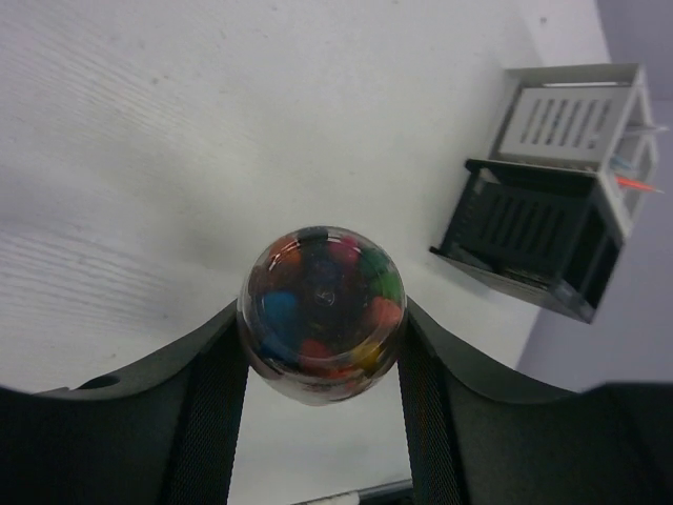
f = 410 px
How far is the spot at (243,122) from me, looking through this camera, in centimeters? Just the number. 26.0
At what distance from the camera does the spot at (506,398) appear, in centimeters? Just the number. 6.0
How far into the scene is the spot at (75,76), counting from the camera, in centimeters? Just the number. 19.5
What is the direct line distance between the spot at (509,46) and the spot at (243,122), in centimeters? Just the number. 33.6
